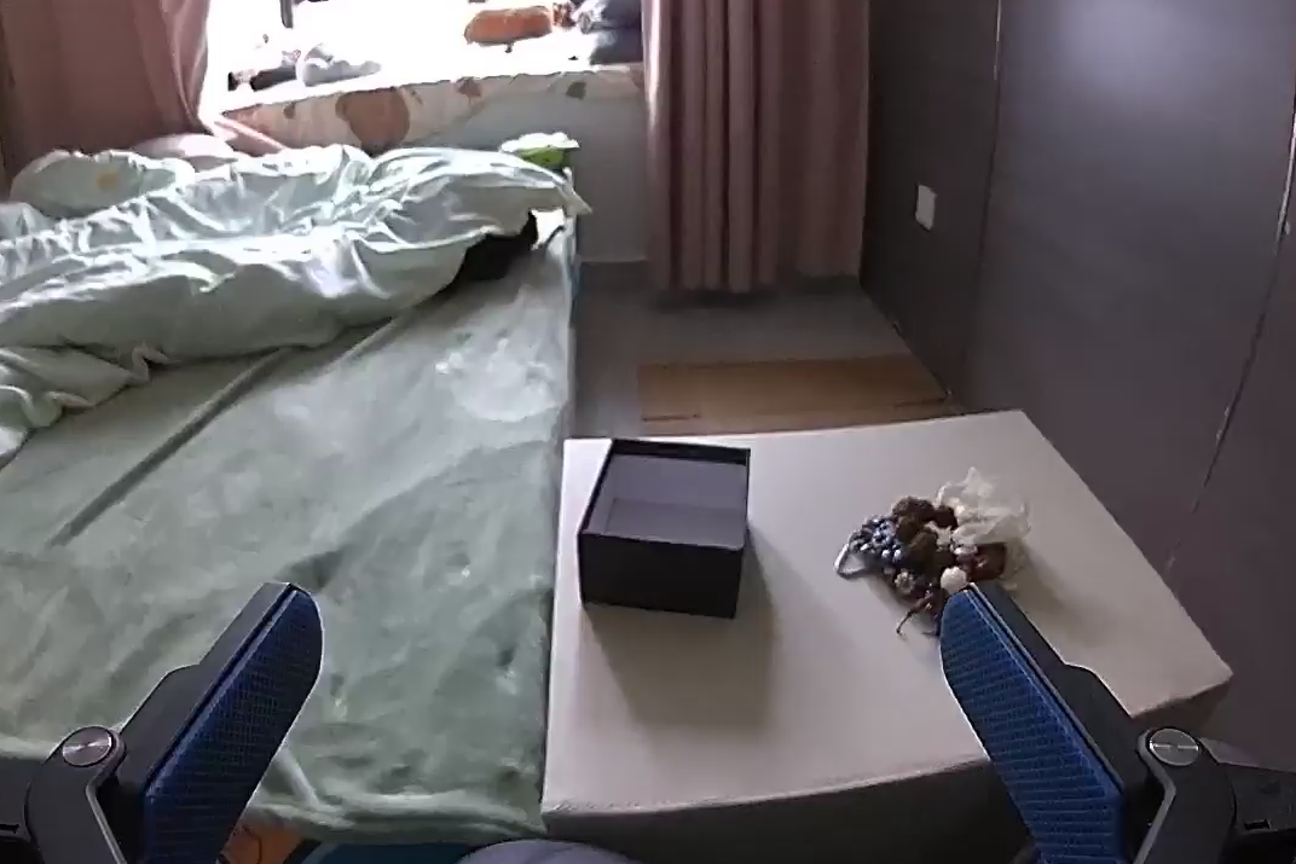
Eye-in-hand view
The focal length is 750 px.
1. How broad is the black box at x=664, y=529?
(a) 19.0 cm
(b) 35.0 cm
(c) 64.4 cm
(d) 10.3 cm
d
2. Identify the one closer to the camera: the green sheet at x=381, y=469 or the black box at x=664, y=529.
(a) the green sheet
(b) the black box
b
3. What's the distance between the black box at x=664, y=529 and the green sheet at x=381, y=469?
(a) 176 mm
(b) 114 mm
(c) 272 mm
c
